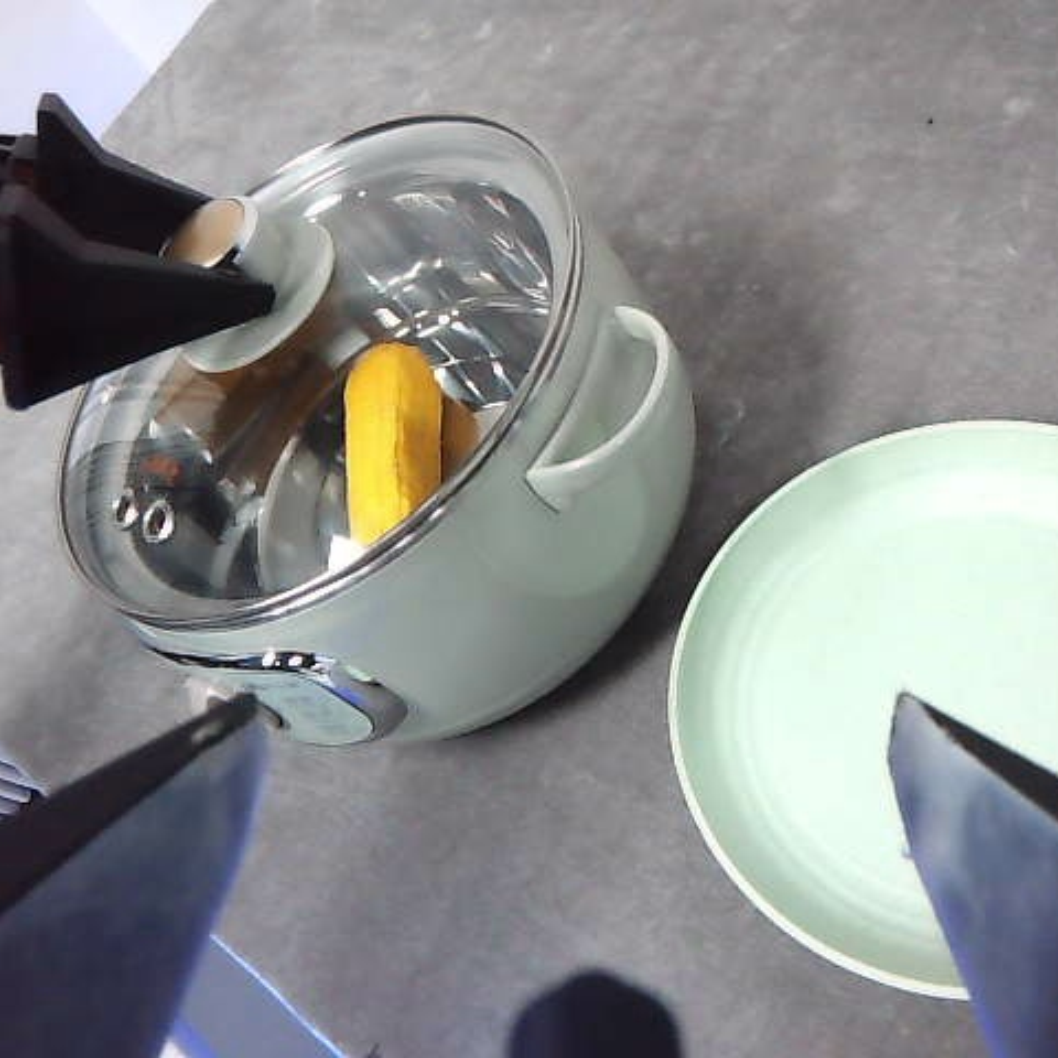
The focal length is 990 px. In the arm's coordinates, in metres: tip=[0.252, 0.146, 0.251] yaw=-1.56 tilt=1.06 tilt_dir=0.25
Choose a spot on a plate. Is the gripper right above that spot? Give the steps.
Plate: at (981, 686)
Going straight down, the gripper lands at: (866, 1038)
Offset right in the image ≈ 0.059 m
Offset up in the image ≈ 0.104 m
Image right, in the arm's axes = (cos(yaw), sin(yaw)) = (cos(-1.56), sin(-1.56)) = (0.011, -1.000)
Image up, in the arm's axes = (-sin(yaw), cos(yaw)) = (1.000, 0.011)
Move = offset right × image right + offset up × image up = 0.059 × (0.011, -1.000) + 0.104 × (1.000, 0.011) = (0.105, -0.058) m
Goal = tip + move = (0.252, 0.146) + (0.105, -0.058) = (0.357, 0.088) m
Distance to move = √(0.105² + (-0.058)²) = 0.120 m
Lined up (within 0.02 m)? 0.120 ≥ 0.02, so no
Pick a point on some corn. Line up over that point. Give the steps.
Corn: at (391, 437)
Going straight down, the gripper lands at: (866, 1038)
Offset right in the image ≈ -0.146 m
Offset up in the image ≈ 0.222 m
Image right, in the arm's axes = (cos(yaw), sin(yaw)) = (cos(-1.56), sin(-1.56)) = (0.011, -1.000)
Image up, in the arm's axes = (-sin(yaw), cos(yaw)) = (1.000, 0.011)
Move = offset right × image right + offset up × image up = -0.146 × (0.011, -1.000) + 0.222 × (1.000, 0.011) = (0.220, 0.148) m
Goal = tip + move = (0.252, 0.146) + (0.220, 0.148) = (0.472, 0.294) m
Distance to move = √(0.220² + 0.148²) = 0.265 m
Lined up already (within 0.02 m)? 0.265 ≥ 0.02, so no
